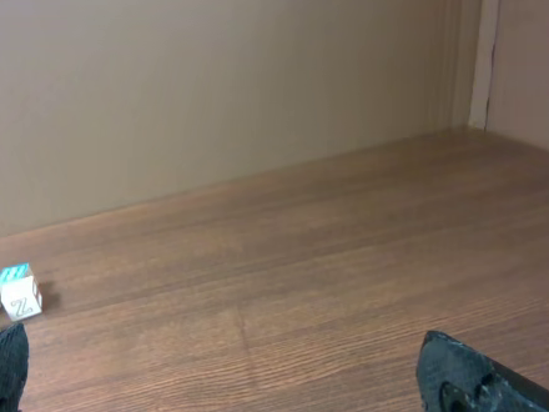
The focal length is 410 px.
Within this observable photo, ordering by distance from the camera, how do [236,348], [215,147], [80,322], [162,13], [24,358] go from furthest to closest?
[215,147]
[162,13]
[80,322]
[236,348]
[24,358]

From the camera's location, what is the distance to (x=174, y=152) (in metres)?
0.601

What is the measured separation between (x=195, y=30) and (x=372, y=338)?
17.59 inches

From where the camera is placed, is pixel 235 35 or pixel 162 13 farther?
pixel 235 35

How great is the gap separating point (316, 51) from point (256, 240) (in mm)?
316

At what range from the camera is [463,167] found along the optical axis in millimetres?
592

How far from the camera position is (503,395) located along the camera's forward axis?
0.073 meters

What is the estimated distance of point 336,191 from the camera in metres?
0.572

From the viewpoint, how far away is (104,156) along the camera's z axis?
567 mm

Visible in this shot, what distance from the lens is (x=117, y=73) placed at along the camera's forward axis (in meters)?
0.530

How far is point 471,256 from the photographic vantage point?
0.418 meters

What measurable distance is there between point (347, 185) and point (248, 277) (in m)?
0.232

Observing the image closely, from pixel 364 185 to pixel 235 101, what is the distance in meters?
0.224

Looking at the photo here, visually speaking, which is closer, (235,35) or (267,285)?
(267,285)

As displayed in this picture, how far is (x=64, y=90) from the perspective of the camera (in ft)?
1.689

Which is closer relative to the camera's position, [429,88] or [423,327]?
[423,327]

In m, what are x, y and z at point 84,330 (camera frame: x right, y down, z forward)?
(-0.182, 0.119, 0.369)

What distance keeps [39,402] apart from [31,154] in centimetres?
36.2

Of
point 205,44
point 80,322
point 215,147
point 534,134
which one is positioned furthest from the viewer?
point 534,134

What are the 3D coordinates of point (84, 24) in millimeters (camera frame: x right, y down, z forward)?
(-246, -236, 493)

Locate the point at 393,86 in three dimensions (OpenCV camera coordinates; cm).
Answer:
(19.2, -19.5, 68.4)

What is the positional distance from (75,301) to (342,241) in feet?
0.972

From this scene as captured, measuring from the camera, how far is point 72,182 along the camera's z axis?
56.7cm
